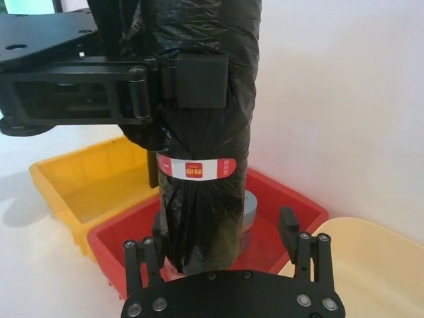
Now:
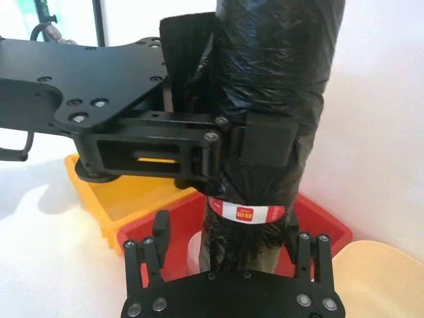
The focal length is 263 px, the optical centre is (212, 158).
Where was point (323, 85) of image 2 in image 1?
[253, 23]
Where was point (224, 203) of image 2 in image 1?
[172, 161]
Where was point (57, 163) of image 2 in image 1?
[23, 176]
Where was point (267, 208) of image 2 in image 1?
[216, 161]
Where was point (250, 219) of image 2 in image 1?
[201, 175]
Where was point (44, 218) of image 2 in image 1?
[10, 233]
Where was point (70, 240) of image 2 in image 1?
[40, 252]
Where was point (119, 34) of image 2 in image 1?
hidden
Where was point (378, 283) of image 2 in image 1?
[357, 258]
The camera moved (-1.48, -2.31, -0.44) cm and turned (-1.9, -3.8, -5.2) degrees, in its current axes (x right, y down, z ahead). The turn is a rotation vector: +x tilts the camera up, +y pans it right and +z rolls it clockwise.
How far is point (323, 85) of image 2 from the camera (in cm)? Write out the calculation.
Same point in image 1: (253, 23)
Lens distortion: small
With the camera's turn undone = (253, 23) rotated by (1.9, 3.8, 5.2) degrees = (285, 15)
Parallax in y = 15 − 85 = -70 px
Pixels from centre = 15 − 158 = -143 px
Depth = (focal length × move down − pixels from centre × move ahead) ÷ parallax = (263 × (-2.31) − (-143) × (-0.44)) ÷ (-70) = (-607.53 − 62.92) ÷ (-70) = -670.45 ÷ (-70) = 9.6 cm
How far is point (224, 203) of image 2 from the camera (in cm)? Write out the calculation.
Same point in image 1: (172, 161)
Lens distortion: small
With the camera's turn undone = (172, 161) rotated by (1.9, 3.8, 5.2) degrees = (190, 149)
Parallax in y = 149 − 203 = -54 px
Pixels from centre = 149 − 158 = -9 px
Depth = (focal length × move down − pixels from centre × move ahead) ÷ parallax = (263 × (-2.31) − (-9) × (-0.44)) ÷ (-54) = (-607.53 − 3.96) ÷ (-54) = -611.49 ÷ (-54) = 11.3 cm
